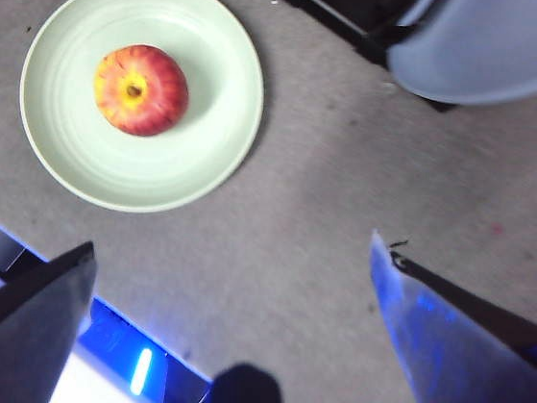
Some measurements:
(1) How wide is the apple where the fingers would close on it? No need to be exact. Use a full sentence.
Solution: A gripper closing on the apple needs an opening of about 0.07 m.
(2) What's the distance to the green plate from the camera position? No need to be exact. Use a full sentence.
Solution: In this image, the depth of the green plate is roughly 0.38 m.
(3) What's the distance between the green plate located at x=121, y=171 and the apple located at x=140, y=85? No need to be exact. Use a full sentence.
Solution: distance from the green plate located at x=121, y=171 to the apple located at x=140, y=85 is roughly 0.09 m
